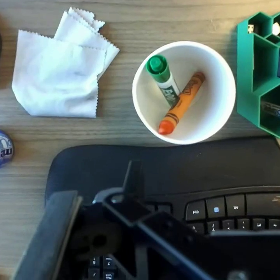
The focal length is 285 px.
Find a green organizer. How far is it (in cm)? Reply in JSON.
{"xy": [247, 70], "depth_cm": 30.4}
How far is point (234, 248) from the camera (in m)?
0.088
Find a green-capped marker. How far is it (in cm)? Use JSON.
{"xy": [163, 76], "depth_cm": 24.0}
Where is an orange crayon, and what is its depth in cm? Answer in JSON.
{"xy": [184, 101], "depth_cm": 28.2}
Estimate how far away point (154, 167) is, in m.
0.358
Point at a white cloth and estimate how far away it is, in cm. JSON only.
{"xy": [58, 74], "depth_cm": 34.3}
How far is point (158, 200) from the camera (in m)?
0.355
